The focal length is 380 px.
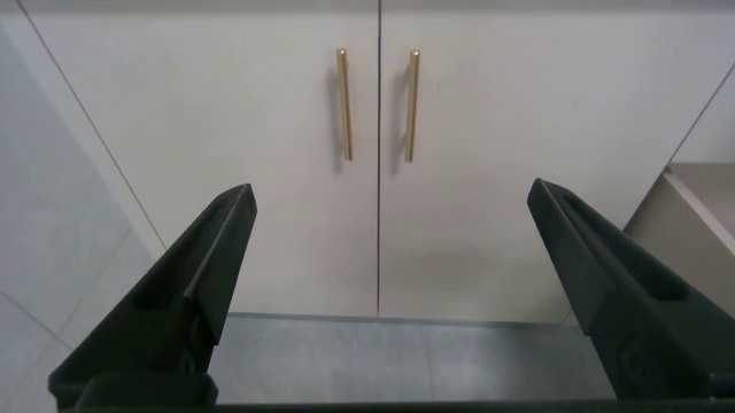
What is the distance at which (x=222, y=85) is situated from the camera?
445 millimetres

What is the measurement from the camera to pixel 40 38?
1.383 ft

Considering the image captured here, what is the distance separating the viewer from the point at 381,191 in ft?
1.797

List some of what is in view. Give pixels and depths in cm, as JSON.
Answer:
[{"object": "cabinet doors", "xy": [378, 173], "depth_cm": 52.9}]

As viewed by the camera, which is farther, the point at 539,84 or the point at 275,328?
the point at 275,328

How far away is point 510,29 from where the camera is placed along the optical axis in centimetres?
38.0

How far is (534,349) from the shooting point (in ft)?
2.768

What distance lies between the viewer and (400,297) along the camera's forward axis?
0.744 m

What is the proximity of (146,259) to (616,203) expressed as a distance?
778mm

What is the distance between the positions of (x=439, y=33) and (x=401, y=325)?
0.679 metres

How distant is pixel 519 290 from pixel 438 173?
332 millimetres

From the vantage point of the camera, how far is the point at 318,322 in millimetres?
903

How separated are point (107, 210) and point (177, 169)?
0.147 m

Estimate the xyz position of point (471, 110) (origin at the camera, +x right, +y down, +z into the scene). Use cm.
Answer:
(12.9, -12.6, 44.8)

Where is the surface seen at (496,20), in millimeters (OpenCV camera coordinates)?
(135, -198, 375)

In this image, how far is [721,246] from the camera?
16.48 inches

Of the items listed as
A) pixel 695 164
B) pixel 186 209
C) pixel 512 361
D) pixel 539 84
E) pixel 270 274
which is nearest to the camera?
pixel 539 84

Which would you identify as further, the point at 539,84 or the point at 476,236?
the point at 476,236
